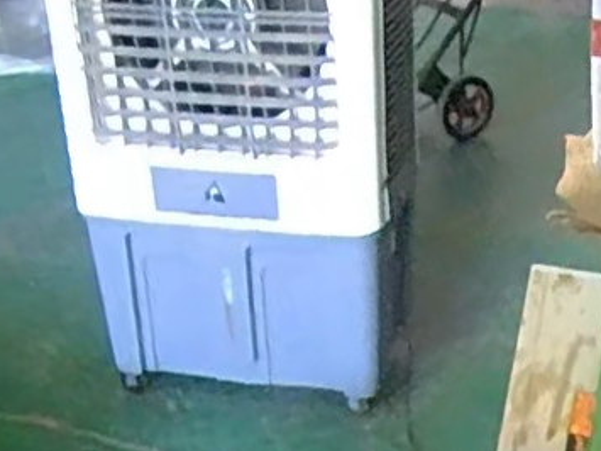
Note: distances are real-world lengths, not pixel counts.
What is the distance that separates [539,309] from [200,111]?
1.856 meters

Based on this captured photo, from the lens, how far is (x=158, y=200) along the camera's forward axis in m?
2.393

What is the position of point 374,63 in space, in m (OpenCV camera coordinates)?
(0.157, -0.347, 2.067)

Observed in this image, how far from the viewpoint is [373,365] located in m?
2.497

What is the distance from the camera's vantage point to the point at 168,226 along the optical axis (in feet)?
7.904

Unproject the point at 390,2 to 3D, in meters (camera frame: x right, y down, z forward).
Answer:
(0.193, -0.489, 2.093)

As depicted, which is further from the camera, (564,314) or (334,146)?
(334,146)

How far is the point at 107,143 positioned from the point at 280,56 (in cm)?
51.1

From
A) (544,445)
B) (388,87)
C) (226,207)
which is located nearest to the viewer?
(544,445)

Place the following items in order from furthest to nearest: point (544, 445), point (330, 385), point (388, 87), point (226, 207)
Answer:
point (330, 385), point (226, 207), point (388, 87), point (544, 445)

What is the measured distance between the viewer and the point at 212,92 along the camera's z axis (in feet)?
7.143

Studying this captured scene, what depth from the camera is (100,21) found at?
2.292 meters

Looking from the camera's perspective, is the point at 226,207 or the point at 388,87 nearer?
the point at 388,87

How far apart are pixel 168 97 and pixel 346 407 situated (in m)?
0.940

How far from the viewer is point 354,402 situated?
2586 millimetres

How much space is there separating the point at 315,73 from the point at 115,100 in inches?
20.51

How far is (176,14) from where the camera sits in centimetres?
216.8

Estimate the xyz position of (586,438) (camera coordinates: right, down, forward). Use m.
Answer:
(0.121, 0.091, 0.406)

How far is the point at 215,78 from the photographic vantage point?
2153 mm

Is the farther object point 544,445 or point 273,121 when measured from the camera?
point 273,121

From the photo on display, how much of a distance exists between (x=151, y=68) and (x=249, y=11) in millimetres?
345

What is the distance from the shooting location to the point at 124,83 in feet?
7.595

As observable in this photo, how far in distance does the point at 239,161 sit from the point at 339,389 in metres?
0.687
